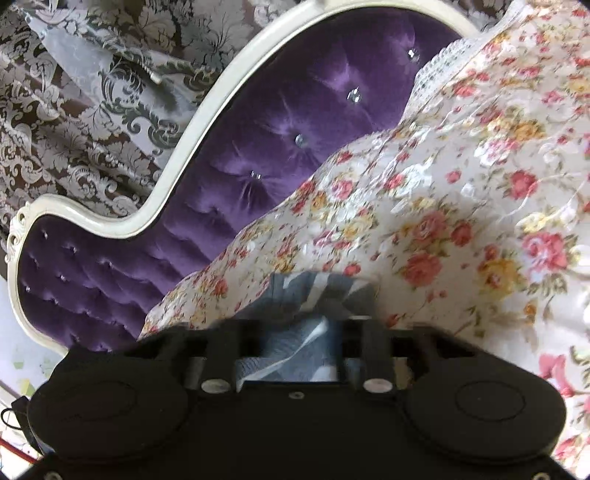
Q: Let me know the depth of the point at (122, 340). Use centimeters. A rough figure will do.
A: Its depth is about 61 cm.
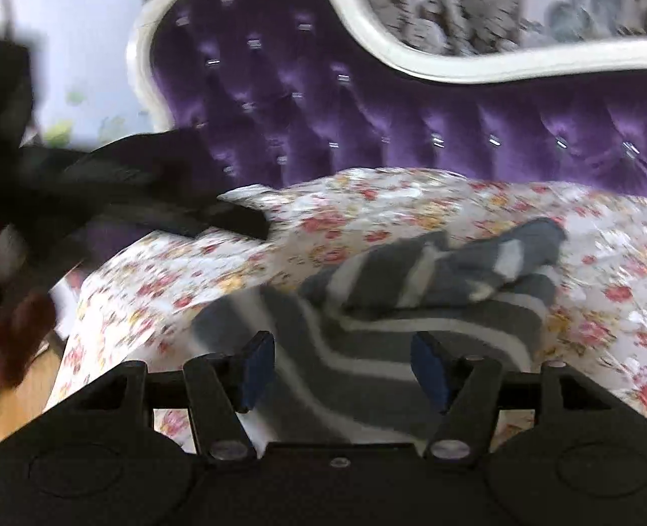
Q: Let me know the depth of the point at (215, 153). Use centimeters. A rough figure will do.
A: Its depth is about 67 cm.
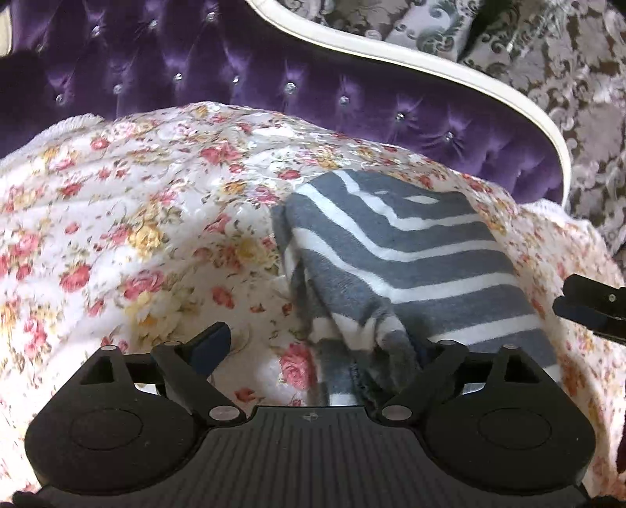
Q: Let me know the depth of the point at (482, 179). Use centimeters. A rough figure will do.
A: Its depth is about 46 cm.
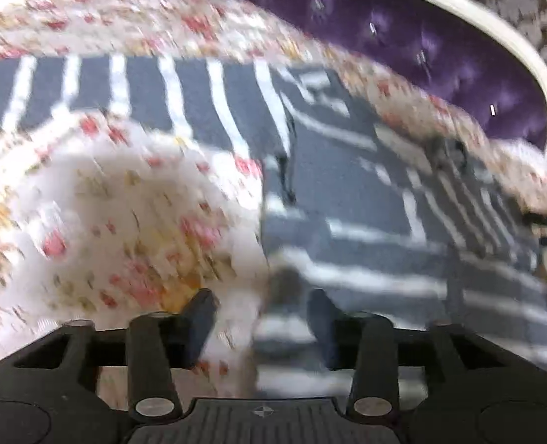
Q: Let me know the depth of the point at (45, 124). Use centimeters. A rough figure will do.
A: Its depth is about 19 cm.
